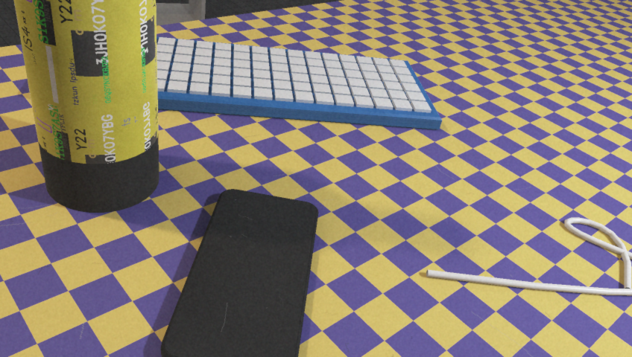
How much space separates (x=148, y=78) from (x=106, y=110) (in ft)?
0.106

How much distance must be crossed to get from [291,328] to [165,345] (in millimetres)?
67

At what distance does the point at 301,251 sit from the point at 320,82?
0.757ft

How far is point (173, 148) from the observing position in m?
0.438

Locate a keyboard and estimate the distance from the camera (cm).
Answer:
[290,85], 52.1 cm

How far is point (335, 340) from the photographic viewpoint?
31.0 centimetres

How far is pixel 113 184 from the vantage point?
356mm

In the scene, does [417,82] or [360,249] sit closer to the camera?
[360,249]

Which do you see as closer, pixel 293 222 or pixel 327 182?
pixel 293 222

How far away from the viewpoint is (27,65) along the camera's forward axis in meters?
0.315

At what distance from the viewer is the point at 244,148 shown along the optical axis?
1.486 feet

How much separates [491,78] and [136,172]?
451 mm

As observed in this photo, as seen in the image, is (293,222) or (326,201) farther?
(326,201)

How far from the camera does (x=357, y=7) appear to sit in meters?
0.788

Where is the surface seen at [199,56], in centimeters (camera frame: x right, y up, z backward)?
(-11.5, 12.0, -54.0)

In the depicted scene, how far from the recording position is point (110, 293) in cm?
31.3

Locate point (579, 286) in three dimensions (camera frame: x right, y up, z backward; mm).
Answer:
(178, -73, -371)

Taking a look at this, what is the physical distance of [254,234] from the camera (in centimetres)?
35.9
